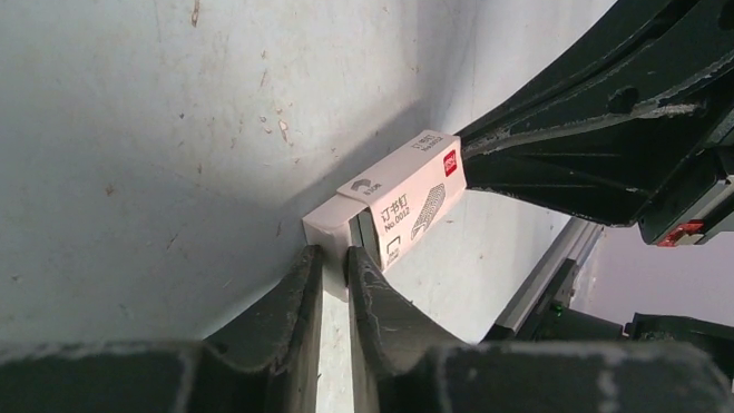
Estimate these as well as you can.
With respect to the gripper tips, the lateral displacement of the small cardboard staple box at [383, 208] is 0.016 meters to the right.
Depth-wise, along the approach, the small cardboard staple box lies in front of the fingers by 0.012 meters.
